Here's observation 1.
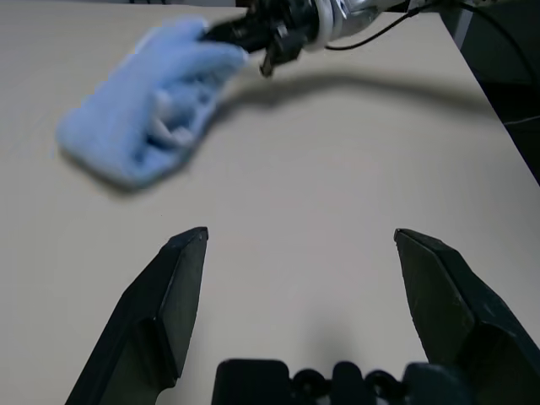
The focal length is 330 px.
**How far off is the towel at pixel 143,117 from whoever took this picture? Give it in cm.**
26.2 centimeters

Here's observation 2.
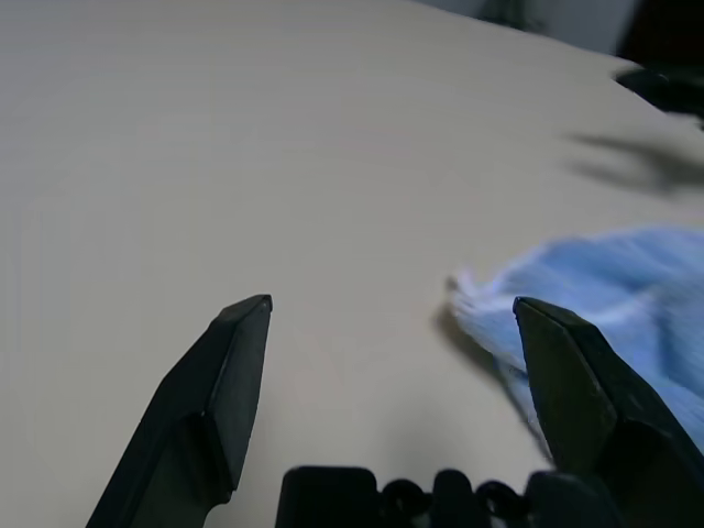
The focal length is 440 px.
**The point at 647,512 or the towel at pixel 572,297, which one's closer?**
the point at 647,512

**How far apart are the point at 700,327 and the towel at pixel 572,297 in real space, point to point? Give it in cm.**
4.5 centimeters

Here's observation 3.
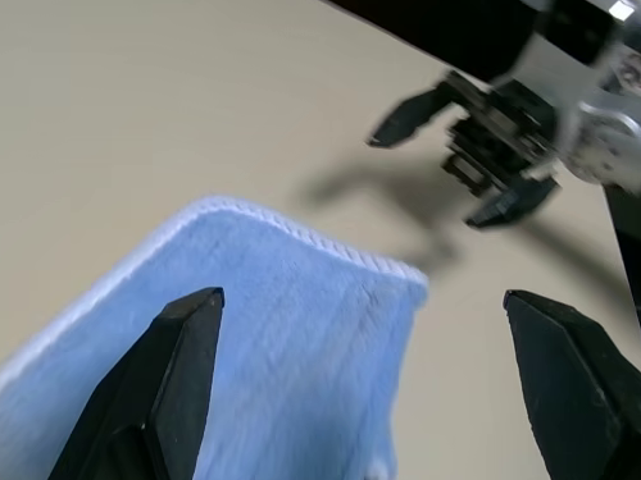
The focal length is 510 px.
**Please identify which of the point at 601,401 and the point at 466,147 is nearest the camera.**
the point at 601,401

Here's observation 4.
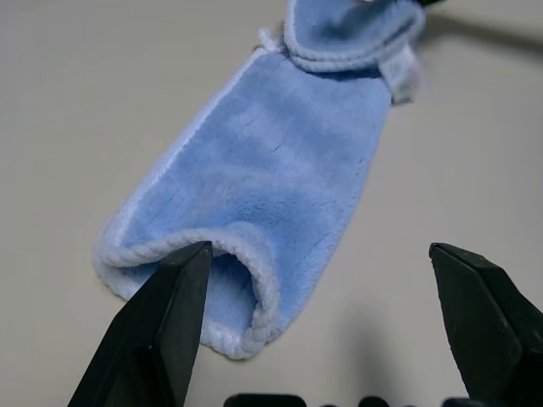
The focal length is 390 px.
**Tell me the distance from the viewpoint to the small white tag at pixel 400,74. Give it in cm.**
21.8 centimeters

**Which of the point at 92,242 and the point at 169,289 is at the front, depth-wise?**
the point at 169,289

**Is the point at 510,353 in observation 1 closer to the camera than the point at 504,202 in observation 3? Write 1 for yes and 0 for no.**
1

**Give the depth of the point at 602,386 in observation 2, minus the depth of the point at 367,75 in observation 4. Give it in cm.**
-14.7 centimeters

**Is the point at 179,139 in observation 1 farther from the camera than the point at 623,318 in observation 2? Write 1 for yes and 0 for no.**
1

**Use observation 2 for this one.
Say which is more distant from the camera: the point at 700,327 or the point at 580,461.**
the point at 700,327

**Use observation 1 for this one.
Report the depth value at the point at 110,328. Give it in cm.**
7.1 centimeters

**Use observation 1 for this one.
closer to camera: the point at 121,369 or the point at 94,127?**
the point at 121,369

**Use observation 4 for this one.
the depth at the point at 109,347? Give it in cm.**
7.2 centimeters

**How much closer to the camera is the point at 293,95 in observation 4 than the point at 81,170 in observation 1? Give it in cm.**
8.9 centimeters

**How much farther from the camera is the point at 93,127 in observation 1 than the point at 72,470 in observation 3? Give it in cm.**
20.5 centimeters

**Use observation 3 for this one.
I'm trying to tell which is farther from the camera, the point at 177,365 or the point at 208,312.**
the point at 208,312

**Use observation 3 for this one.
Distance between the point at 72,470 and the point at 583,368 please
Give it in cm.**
8.1 centimeters

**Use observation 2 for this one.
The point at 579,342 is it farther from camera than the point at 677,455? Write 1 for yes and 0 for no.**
1

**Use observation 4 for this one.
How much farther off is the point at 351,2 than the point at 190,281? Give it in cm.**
15.9 centimeters

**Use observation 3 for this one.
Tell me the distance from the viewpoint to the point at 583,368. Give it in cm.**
8.5 centimeters

